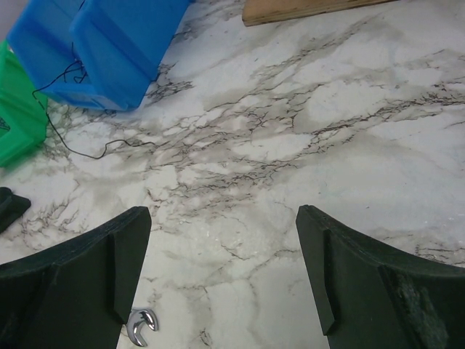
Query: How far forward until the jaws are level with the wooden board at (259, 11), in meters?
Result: Something like 0.268 m.
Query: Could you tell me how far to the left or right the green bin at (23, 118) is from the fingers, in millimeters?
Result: Around 297 mm left.
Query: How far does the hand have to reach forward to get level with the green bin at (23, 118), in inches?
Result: Around 9.8 in to go.
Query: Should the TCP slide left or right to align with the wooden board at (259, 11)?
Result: My answer: right.
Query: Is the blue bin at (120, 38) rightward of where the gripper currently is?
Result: Nope.
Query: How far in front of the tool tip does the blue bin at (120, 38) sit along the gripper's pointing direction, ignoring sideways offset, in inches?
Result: Looks like 9.5 in.
